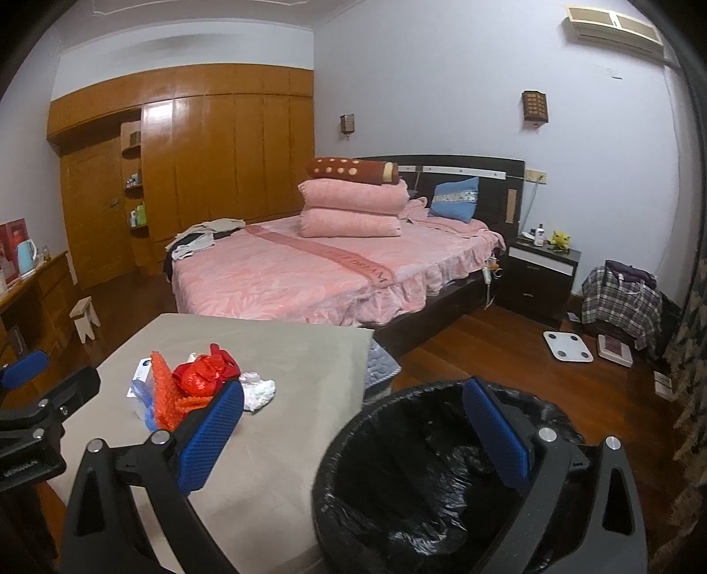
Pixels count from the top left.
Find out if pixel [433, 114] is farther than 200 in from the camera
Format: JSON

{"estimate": false}

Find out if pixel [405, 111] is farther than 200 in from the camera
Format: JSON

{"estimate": false}

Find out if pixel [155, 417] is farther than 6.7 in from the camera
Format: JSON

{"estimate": true}

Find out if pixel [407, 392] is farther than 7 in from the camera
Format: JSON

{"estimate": true}

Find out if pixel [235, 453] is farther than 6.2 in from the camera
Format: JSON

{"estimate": true}

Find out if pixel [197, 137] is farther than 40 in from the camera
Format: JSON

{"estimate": true}

